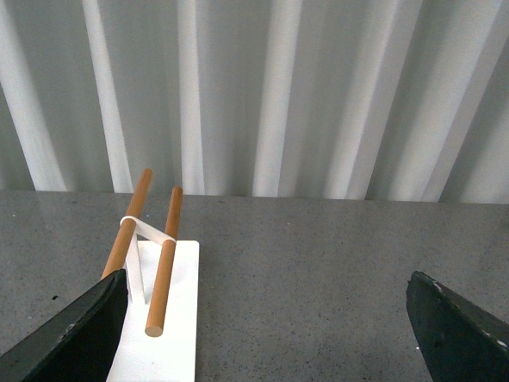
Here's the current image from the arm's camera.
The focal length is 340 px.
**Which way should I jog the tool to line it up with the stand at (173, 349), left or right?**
The stand at (173, 349)? left.

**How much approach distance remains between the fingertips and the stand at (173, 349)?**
Around 7 in forward.

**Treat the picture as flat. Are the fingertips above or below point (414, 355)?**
In the picture, the fingertips are above point (414, 355).

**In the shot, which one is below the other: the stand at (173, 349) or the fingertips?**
The stand at (173, 349) appears below the fingertips in the shot.

